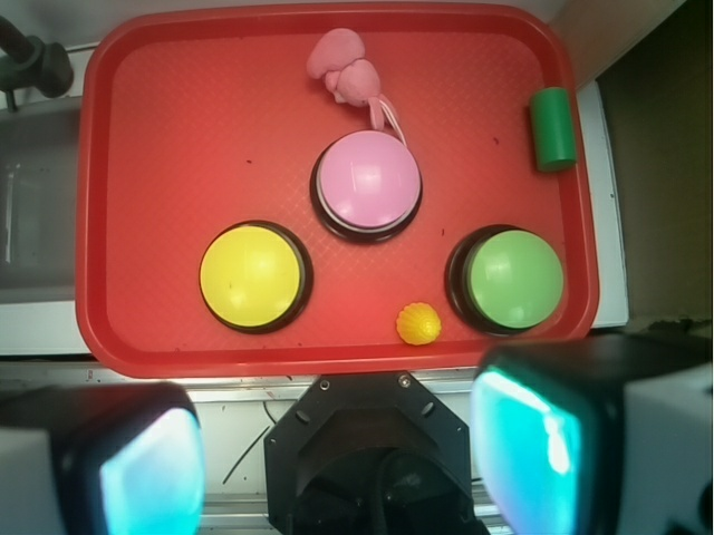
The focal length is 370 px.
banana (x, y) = No banana visible
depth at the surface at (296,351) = 28.2 centimeters
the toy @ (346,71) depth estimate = 26.6 centimeters
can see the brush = False
